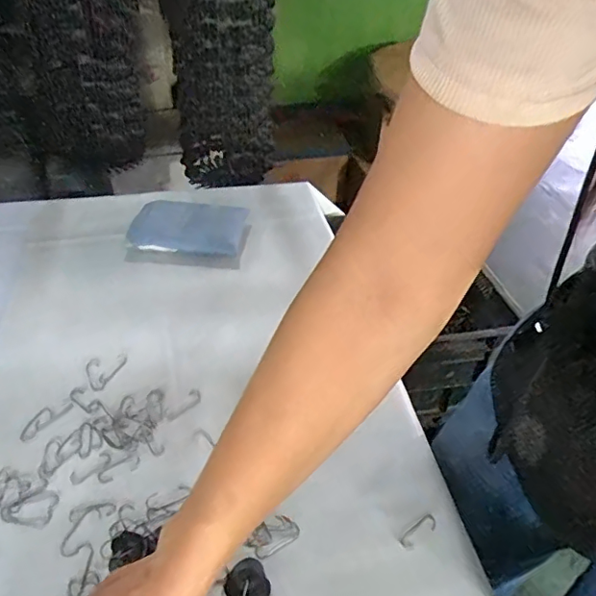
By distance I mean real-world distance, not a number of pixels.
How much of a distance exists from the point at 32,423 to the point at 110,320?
0.535 ft

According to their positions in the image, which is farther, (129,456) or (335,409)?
(129,456)

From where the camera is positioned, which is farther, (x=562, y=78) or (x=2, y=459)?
(x=2, y=459)

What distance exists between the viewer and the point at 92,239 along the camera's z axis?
79.6cm

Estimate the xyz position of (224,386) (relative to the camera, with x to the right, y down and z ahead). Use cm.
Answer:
(-8.3, 9.9, 58.7)

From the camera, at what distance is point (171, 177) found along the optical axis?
71.79 inches

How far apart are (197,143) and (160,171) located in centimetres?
45.6

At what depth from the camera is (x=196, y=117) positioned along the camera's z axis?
4.378ft

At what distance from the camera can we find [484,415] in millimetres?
566

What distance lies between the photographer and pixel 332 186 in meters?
1.895

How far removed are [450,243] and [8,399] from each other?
0.506m

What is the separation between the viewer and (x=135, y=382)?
58.7 cm

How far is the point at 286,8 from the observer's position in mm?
1447

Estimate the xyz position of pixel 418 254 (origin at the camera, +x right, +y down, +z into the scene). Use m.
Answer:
(0.059, -0.021, 0.271)

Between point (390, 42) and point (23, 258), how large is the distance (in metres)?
1.465

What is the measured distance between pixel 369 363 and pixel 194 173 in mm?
1223

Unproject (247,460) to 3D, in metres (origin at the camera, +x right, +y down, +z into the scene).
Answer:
(-0.030, 0.095, 0.308)

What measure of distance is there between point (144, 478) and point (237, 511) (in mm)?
218

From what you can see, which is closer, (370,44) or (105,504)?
(105,504)

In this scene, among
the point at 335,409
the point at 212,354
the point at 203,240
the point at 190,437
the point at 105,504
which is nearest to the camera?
the point at 335,409

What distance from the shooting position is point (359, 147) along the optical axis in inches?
77.12

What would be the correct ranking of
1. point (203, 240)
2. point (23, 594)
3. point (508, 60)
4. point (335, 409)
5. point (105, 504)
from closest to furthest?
point (508, 60) → point (335, 409) → point (23, 594) → point (105, 504) → point (203, 240)

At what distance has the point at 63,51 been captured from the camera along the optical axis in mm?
1062
